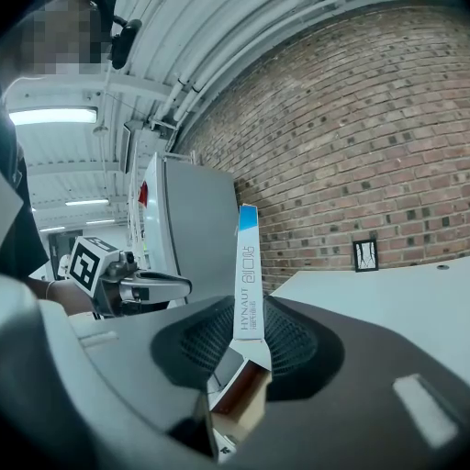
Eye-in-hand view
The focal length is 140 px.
Q: Work out how far the box at [246, 280] is from the camera's viewpoint. Roughly is fine.
A: 11 centimeters
Q: To pick up the box at [246, 280], how wide is it across? Roughly is fine.
A: 2 centimeters
